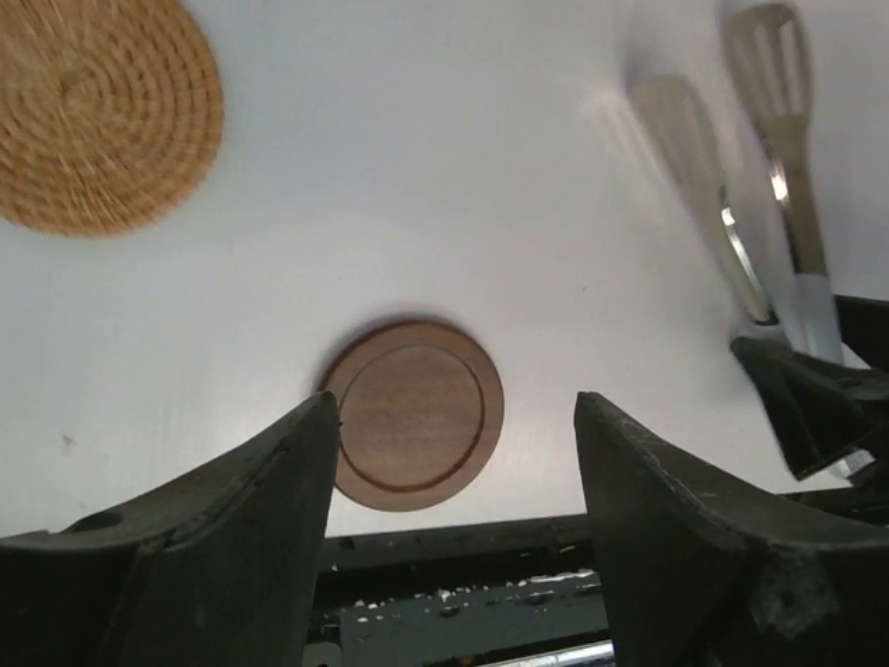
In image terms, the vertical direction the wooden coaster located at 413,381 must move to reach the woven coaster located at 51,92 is up.
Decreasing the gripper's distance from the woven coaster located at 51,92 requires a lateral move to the left.
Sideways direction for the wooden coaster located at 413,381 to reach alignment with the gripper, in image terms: right.
